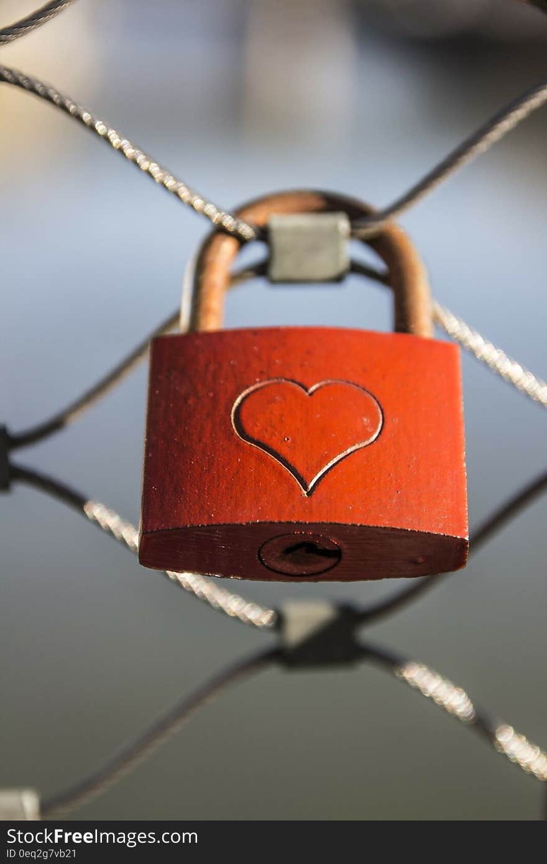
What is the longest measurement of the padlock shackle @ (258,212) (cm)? 3.1 cm
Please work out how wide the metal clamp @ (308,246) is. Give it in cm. 1.0 cm
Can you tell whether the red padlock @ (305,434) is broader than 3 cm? yes
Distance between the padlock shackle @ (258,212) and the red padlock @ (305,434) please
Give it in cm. 4.2 cm
